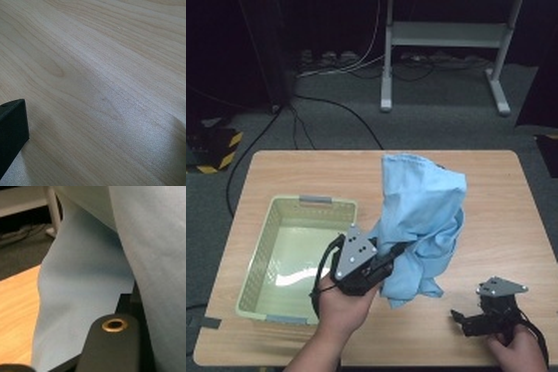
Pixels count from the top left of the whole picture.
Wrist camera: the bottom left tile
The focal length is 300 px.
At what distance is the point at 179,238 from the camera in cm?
6.2

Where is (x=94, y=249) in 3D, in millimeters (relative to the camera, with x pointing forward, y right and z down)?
(106, 1, -10)

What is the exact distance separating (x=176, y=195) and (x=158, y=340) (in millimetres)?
35

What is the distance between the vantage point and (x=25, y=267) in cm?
185.7

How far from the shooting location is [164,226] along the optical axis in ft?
0.206

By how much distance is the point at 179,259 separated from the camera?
0.207 ft

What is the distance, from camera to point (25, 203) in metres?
1.915

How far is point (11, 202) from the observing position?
1.872 metres

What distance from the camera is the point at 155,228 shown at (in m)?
0.064

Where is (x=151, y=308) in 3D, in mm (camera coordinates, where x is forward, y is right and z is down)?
(71, 14, 7)

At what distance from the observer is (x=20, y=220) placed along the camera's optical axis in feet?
7.361

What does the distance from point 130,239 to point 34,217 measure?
227.3 cm

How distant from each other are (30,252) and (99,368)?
1.990 metres

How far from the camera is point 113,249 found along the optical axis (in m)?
0.104

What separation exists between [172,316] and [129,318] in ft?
0.045

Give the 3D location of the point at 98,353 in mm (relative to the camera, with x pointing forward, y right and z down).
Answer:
(66, 2, 16)
